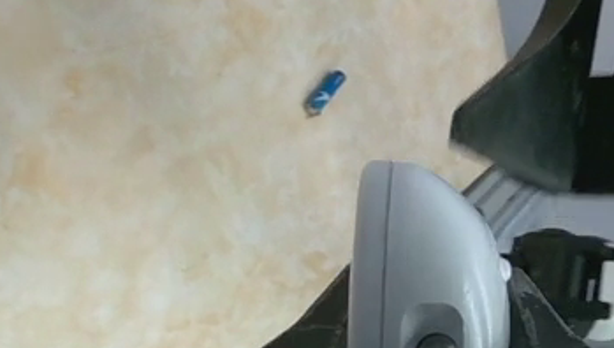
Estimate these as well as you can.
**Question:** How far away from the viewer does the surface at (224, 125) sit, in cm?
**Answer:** 46.2 cm

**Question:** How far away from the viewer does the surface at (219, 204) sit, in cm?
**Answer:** 45.8 cm

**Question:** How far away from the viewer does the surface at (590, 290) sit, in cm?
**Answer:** 54.5 cm

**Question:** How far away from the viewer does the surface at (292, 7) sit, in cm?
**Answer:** 51.3 cm

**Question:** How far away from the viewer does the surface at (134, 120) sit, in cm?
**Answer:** 41.1 cm

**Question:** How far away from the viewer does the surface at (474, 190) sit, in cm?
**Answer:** 72.8 cm

